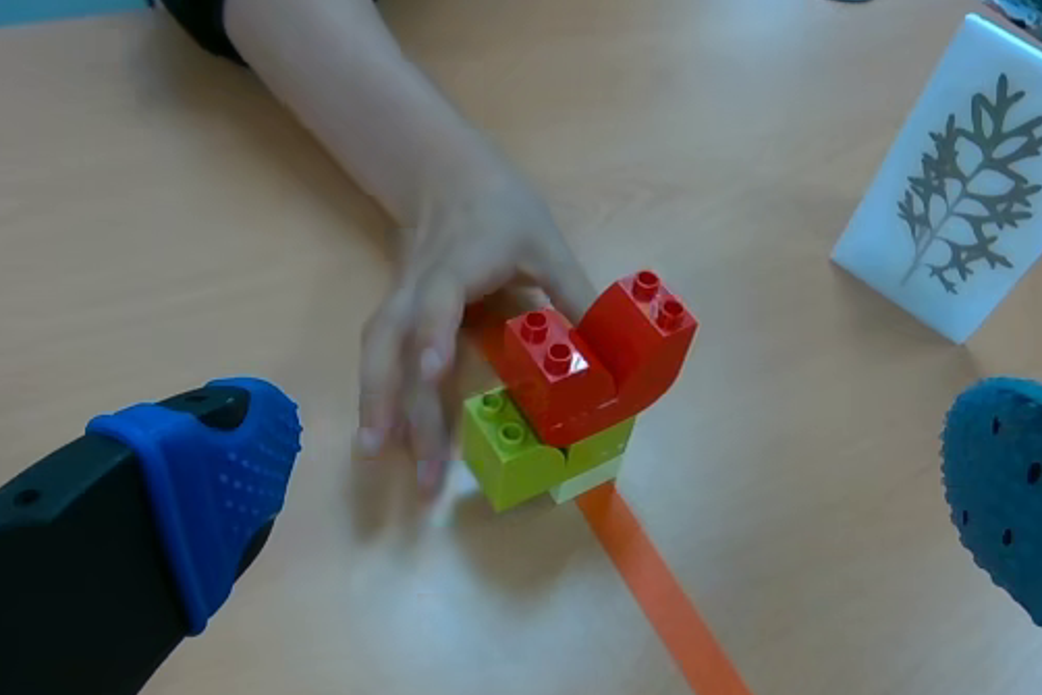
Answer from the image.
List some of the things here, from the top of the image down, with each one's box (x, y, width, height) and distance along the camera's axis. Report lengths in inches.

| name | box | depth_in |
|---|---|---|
| red toy block | [577, 270, 120, 153] | 11.3 |
| red toy block | [498, 309, 118, 125] | 11.0 |
| green toy block | [461, 388, 106, 124] | 12.0 |
| green toy block | [565, 417, 70, 60] | 13.3 |
| green toy block | [550, 456, 73, 48] | 14.0 |

